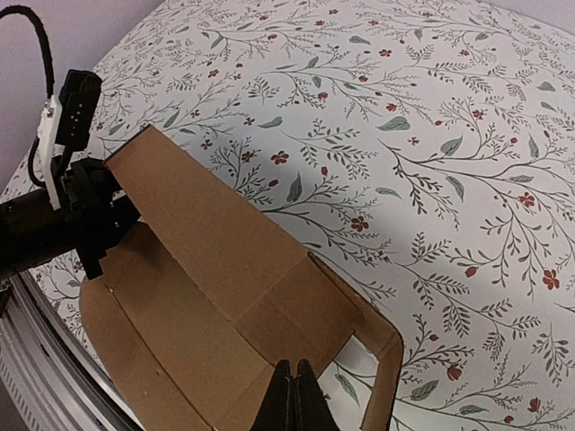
<question>What's the additional depth of the surface at x=333, y=70 compared with the surface at x=199, y=385?</question>
<answer>5.5 inches</answer>
<question>What's the depth of the surface at x=369, y=176 in this frame?</question>
<answer>10.6 inches</answer>
<question>what is distance of the surface at x=521, y=410 to the camera</question>
<answer>6.0 inches</answer>
<question>Need to know the nearer one: the surface at x=480, y=376 or the surface at x=385, y=163.</question>
<answer>the surface at x=480, y=376</answer>
<question>Tell me how far into the scene the surface at x=523, y=370 sits, measured from the camera.</question>
<answer>6.6 inches</answer>
<question>What distance separates the surface at x=333, y=70 from the surface at x=199, y=385?</question>
<answer>14.1 inches</answer>
